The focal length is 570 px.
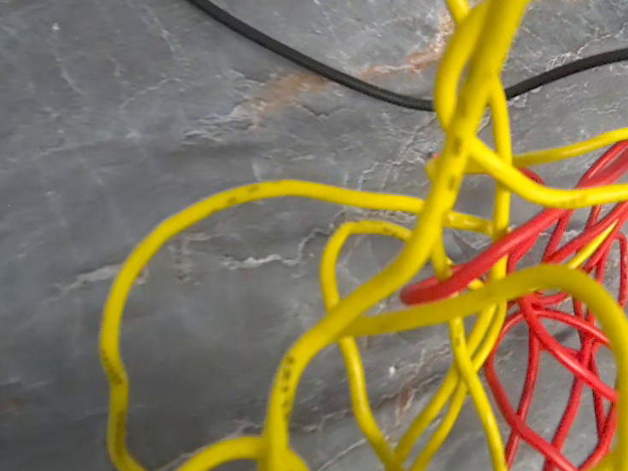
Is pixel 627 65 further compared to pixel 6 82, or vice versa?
pixel 627 65

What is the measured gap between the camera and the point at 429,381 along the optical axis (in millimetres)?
163

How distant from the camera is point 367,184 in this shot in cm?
17.4

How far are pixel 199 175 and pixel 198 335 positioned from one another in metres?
0.037

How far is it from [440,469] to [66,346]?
92 millimetres

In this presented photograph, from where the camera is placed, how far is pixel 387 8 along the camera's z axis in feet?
0.638

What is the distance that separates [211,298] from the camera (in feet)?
0.504

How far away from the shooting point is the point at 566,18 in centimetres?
22.4

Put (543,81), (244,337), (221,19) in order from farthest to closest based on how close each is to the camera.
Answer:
(543,81), (221,19), (244,337)

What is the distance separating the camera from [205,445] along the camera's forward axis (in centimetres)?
14.4

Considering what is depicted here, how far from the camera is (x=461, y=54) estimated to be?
0.071m

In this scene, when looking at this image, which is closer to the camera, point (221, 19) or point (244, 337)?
point (244, 337)

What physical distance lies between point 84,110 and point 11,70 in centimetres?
1.5

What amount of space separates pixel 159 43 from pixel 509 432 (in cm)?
13.8

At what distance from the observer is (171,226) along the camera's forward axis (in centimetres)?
15.4

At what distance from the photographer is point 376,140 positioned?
180 millimetres

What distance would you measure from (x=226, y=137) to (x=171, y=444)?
0.070 m

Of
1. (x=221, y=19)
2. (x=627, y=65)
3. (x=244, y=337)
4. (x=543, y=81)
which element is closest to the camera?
(x=244, y=337)

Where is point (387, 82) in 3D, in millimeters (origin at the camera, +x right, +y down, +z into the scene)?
(24, -46, 186)

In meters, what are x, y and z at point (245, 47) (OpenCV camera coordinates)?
(-0.017, -0.049, 0.174)

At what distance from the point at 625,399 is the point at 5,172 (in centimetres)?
13.5

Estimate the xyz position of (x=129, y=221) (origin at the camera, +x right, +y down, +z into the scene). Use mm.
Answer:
(-39, -3, 154)
